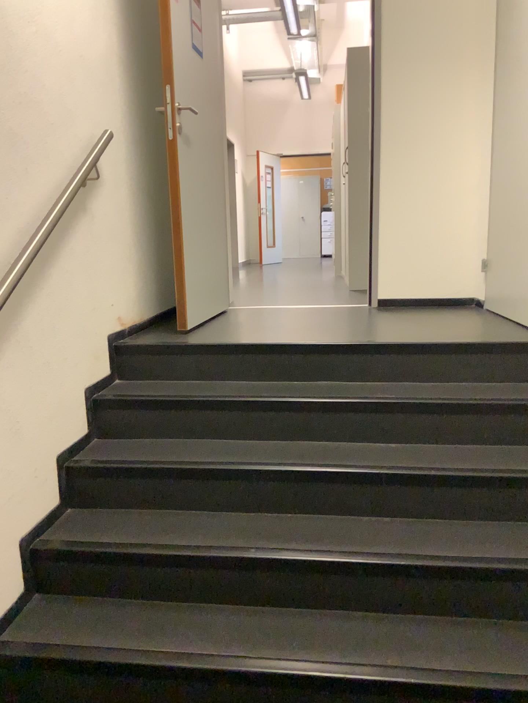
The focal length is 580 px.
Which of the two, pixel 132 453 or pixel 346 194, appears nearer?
pixel 132 453

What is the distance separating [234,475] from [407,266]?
6.56ft

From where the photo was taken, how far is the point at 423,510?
1938 mm

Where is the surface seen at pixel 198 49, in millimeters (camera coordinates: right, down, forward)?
(-322, -1464, 2891)

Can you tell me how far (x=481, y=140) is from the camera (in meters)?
3.35

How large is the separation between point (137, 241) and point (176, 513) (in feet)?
4.86

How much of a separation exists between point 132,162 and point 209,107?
488mm

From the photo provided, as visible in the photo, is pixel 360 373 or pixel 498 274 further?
pixel 498 274

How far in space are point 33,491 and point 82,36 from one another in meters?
1.71

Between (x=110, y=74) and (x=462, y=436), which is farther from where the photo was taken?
(x=110, y=74)

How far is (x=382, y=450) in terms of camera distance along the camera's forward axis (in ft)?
6.81

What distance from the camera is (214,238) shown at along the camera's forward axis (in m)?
3.06

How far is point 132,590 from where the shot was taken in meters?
1.81

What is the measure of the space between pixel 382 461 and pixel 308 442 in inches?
11.6

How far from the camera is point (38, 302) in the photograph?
6.30ft

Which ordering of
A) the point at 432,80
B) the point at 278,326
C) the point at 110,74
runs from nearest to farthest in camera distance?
the point at 110,74 → the point at 278,326 → the point at 432,80

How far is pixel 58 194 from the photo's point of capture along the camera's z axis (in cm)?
201

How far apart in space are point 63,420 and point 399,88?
2.64 meters

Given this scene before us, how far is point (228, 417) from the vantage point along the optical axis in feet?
7.50

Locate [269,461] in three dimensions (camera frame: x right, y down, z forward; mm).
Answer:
(23, 415, 2053)

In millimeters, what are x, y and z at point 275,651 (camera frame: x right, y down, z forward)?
(33, 826, 1563)

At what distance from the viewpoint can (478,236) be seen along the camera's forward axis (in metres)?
3.40

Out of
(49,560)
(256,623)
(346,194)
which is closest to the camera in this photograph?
(256,623)
